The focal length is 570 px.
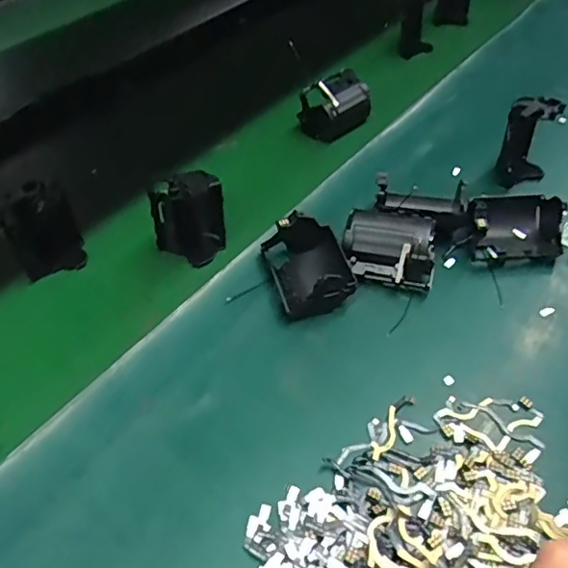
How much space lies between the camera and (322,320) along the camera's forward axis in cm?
41.3

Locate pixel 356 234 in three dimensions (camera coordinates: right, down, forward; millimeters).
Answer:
(54, -37, 423)

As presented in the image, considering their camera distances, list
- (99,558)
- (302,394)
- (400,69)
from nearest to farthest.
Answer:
(99,558) → (302,394) → (400,69)

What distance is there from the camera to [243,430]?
359 millimetres

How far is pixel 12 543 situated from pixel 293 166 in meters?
0.401

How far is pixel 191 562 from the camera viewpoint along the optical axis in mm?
301

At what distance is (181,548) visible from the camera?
306 millimetres

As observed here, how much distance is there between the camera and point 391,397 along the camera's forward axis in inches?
14.52

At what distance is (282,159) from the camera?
1.880 ft

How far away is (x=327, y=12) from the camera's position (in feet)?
2.879

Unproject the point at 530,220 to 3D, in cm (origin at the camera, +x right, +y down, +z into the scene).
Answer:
(20.1, -5.1, 46.5)

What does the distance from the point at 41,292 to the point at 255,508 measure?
0.252m

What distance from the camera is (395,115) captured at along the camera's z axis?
2.734ft

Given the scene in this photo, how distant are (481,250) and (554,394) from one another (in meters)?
0.129

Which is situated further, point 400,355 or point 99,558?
point 400,355

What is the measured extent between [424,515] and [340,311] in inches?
5.99

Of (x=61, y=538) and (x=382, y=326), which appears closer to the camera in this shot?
(x=61, y=538)

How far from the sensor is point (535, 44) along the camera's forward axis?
2.331ft

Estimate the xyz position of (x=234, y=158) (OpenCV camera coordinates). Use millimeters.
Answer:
(-49, -125, 568)

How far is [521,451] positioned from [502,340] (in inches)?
3.50

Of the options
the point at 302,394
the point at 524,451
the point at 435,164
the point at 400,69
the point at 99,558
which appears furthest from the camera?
the point at 400,69

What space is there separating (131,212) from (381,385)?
25.6 cm

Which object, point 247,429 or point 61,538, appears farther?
point 247,429
